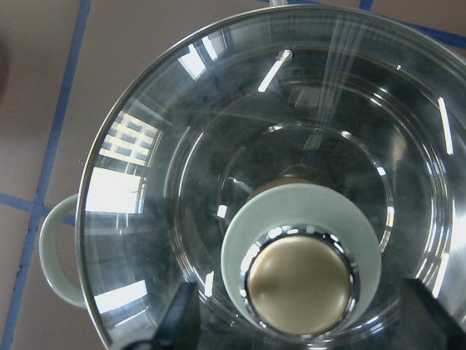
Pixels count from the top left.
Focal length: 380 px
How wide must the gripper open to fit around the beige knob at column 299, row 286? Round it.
~4 centimetres
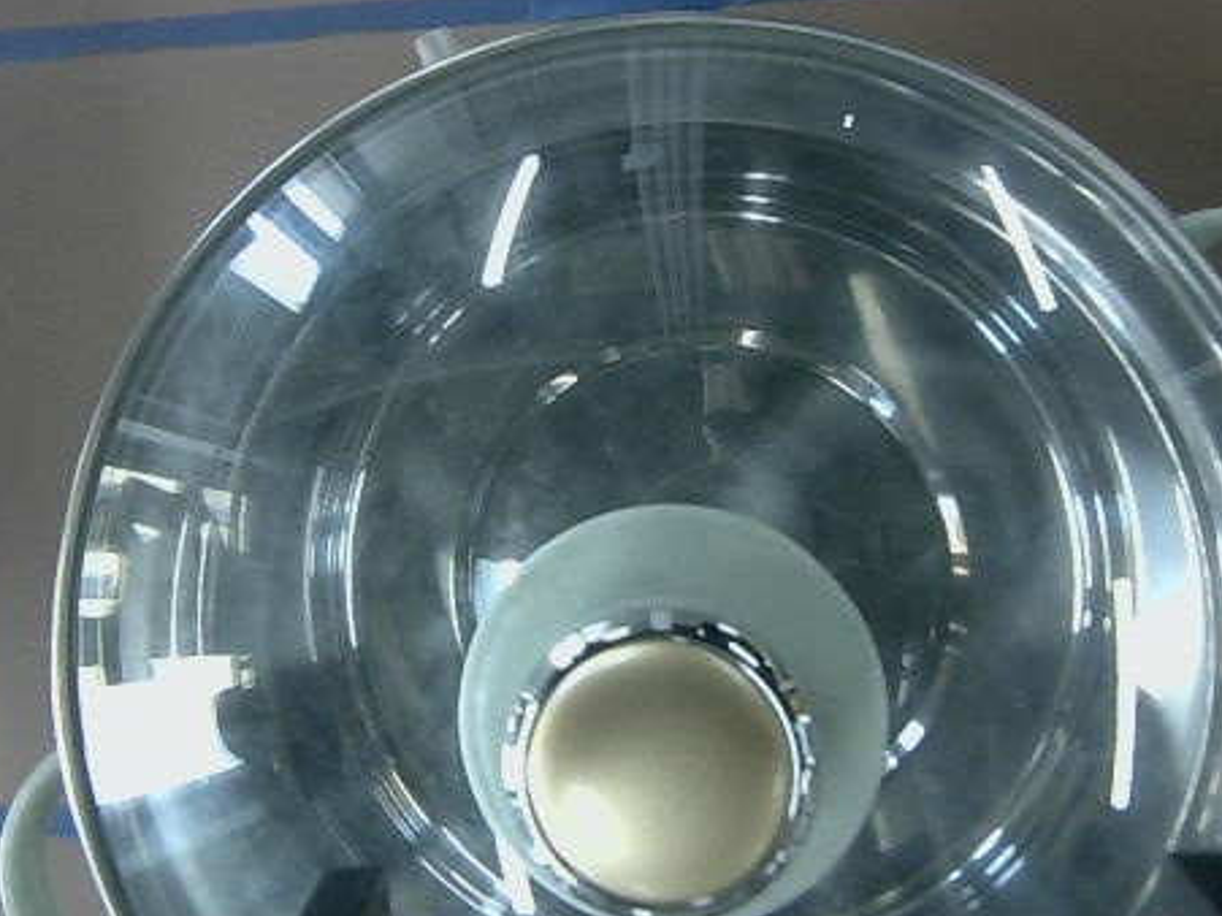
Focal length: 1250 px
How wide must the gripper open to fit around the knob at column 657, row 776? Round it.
~4 centimetres
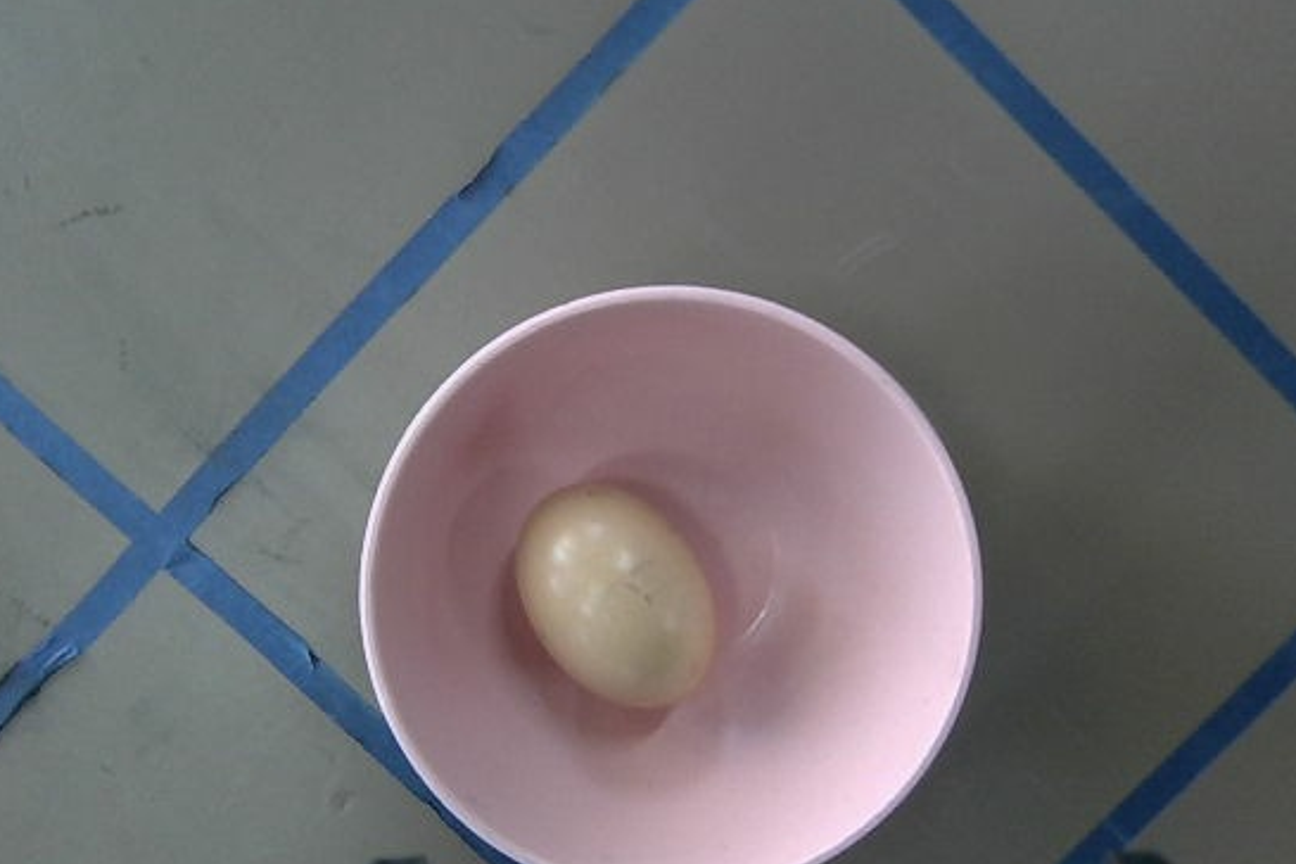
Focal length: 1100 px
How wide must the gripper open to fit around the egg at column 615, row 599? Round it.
~6 centimetres
